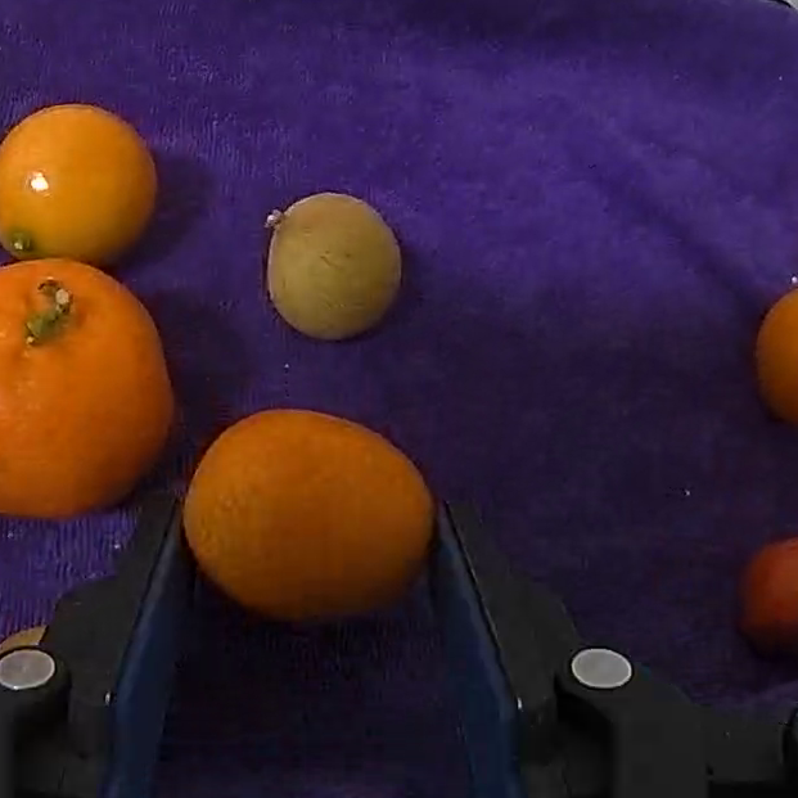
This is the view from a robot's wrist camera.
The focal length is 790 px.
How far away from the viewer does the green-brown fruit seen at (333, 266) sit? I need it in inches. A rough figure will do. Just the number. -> 6
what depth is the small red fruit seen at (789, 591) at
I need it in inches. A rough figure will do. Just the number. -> 5
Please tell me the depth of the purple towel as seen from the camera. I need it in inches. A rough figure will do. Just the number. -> 8
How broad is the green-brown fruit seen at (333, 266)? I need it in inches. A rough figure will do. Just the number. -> 1
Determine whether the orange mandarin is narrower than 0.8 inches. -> no
